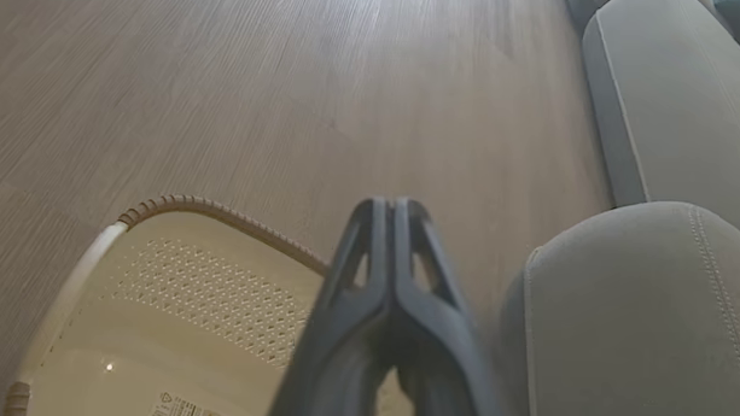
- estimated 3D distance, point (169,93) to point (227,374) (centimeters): 32.4
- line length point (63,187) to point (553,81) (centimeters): 122.3
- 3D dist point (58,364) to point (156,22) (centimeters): 42.5
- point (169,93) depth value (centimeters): 68.5
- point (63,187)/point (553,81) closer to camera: point (63,187)
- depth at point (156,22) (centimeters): 71.9
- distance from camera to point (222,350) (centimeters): 56.5
